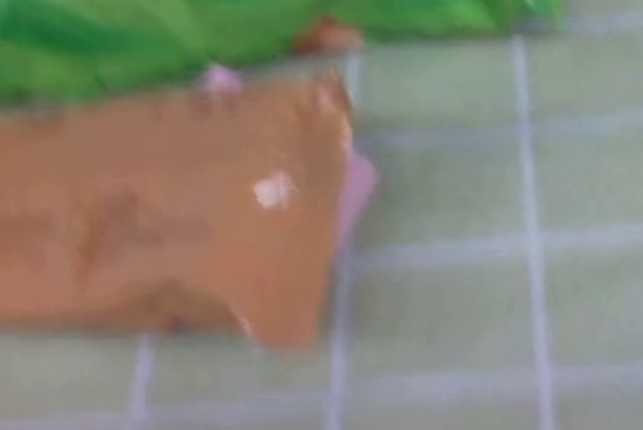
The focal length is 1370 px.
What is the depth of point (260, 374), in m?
0.326
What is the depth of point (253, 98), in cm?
31.3
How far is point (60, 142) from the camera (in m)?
0.336
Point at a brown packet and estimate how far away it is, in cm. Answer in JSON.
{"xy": [110, 215], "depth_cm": 31.4}
